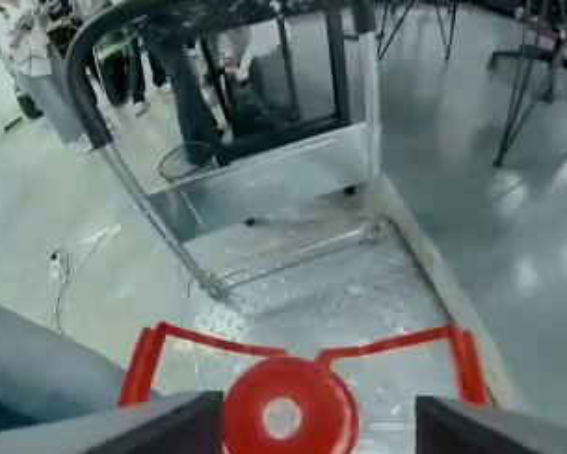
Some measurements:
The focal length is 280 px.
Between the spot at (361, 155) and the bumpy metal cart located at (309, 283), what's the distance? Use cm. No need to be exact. 36
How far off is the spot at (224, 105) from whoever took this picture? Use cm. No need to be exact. 167
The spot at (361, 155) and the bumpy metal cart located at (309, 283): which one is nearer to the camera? spot at (361, 155)
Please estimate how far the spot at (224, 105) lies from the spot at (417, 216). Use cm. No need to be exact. 142
